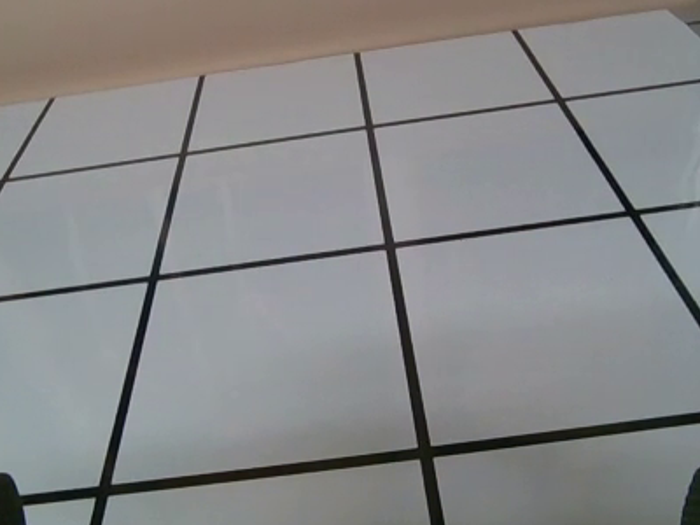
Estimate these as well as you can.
* **the spot at x=494, y=410 depth from viewpoint:** 9 in.
* **the spot at x=567, y=146 camera distance:** 13 in.
* **depth gap the spot at x=270, y=151 vs the spot at x=28, y=459:** 5 in.
